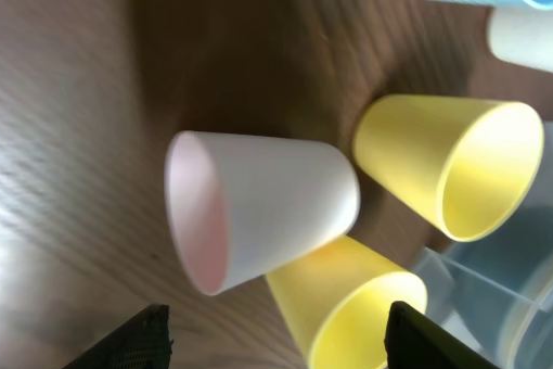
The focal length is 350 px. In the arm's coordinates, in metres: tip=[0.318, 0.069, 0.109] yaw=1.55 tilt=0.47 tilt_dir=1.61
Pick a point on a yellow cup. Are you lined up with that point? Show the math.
Yellow cup: pixel (449, 150)
Where the gripper would land: (174, 180)
Error right in the image ~ 0.114 m
Error up in the image ~ 0.022 m
Image right, in the arm's axes = (cos(yaw), sin(yaw)) = (cos(1.55), sin(1.55)) = (0.021, 1.000)
Image up, in the arm's axes = (-sin(yaw), cos(yaw)) = (-1.000, 0.021)
Move = error right * image right + error up * image up = 0.114 * (0.021, 1.000) + 0.022 * (-1.000, 0.021) = (-0.020, 0.114) m
Goal = tip + move = (0.318, 0.069) + (-0.020, 0.114) = (0.298, 0.183) m
Distance to move = sqrt((-0.020)**2 + 0.114**2) = 0.116 m
Lined up (within 0.02 m)? 0.116 >= 0.02, so no
